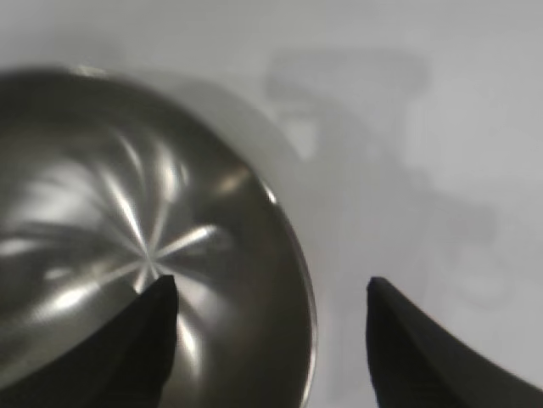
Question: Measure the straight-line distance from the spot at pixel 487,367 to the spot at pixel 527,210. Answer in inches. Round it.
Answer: About 6 in.

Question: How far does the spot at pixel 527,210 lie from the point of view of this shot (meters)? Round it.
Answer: About 0.22 m.

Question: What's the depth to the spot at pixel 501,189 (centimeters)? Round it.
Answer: About 22 cm.

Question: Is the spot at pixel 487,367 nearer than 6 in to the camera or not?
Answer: Yes.

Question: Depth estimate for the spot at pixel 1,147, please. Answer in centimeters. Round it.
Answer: About 22 cm.

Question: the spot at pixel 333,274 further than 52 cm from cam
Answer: No.

